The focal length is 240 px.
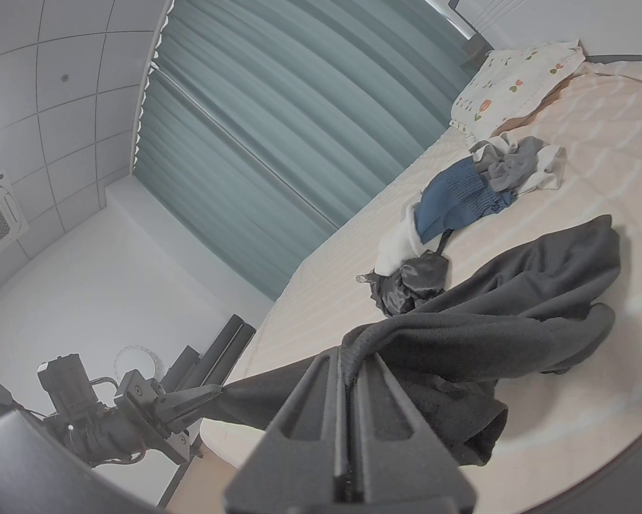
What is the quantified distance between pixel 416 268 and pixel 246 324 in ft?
9.435

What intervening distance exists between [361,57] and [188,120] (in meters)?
1.733

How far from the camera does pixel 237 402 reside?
0.665 feet

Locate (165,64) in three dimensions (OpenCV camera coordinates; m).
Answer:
(-1.559, -1.773, 1.604)

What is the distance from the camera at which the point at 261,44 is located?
130.6 centimetres

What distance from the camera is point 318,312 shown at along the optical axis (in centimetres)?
89.0

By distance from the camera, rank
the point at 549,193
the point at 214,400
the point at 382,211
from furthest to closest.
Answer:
the point at 382,211
the point at 549,193
the point at 214,400

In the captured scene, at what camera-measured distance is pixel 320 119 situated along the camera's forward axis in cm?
155.6

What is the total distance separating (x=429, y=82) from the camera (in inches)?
45.51

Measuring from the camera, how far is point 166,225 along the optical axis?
281.8cm

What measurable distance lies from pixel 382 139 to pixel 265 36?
3.841ft

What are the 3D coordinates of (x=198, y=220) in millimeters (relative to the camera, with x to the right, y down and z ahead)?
(-1537, -425, 2766)

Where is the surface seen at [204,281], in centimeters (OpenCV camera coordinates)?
(-145.3, 33.4, 284.9)

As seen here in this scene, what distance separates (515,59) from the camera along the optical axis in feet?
1.501

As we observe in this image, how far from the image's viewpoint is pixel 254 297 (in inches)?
123.65

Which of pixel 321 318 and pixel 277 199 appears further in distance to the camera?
pixel 277 199

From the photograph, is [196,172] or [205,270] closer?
[196,172]

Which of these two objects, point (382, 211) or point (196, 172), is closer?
point (382, 211)

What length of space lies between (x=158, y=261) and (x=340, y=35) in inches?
125.41

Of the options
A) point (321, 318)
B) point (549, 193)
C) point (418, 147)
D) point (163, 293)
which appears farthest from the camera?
point (163, 293)

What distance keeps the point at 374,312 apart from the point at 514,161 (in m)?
0.445

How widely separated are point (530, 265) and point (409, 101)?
1504 mm

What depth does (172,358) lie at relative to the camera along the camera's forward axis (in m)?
2.473
